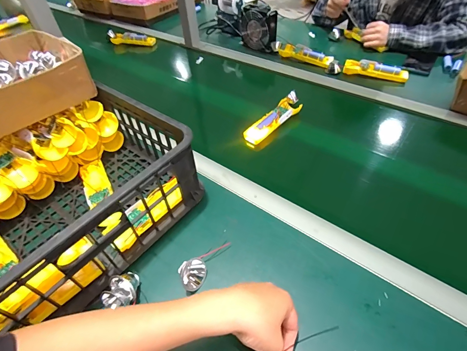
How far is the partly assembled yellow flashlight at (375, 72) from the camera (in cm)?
78.5
